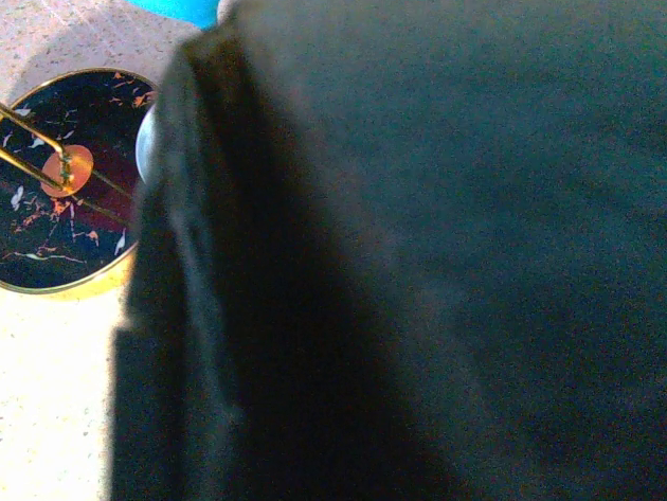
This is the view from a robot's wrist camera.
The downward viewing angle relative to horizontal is 71 degrees.
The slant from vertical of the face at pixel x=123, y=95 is 89 degrees.
